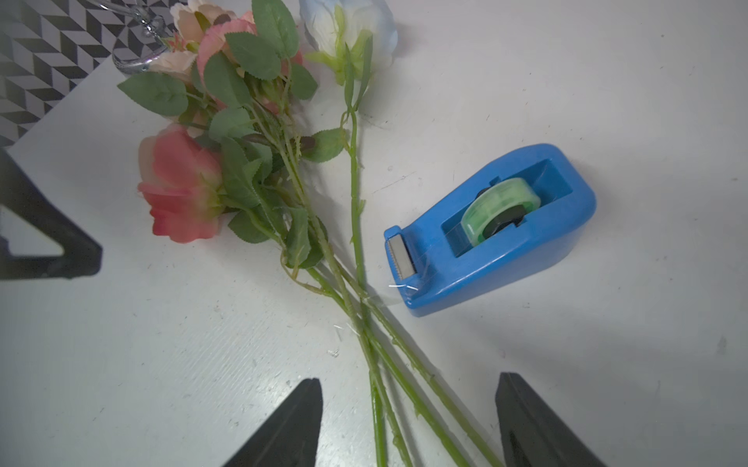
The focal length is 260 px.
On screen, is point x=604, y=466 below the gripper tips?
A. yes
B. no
A.
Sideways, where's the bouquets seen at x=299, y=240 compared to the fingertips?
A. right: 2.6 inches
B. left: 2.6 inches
B.
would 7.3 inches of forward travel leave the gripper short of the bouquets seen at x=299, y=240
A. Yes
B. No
B.
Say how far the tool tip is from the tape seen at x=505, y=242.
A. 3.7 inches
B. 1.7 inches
A.
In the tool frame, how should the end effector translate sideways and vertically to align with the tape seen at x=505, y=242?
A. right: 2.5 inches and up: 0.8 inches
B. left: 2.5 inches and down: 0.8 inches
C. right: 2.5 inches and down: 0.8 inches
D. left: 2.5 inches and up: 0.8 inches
A.
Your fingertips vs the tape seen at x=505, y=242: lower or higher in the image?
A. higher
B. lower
B.
